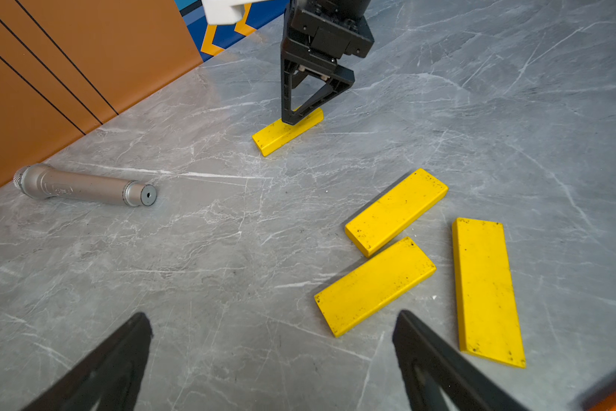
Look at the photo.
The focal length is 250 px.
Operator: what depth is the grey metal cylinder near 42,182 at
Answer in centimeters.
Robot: 35 centimeters
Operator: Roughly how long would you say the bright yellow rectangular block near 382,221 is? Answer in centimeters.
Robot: 9 centimeters
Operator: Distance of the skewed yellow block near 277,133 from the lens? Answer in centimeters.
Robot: 31 centimeters
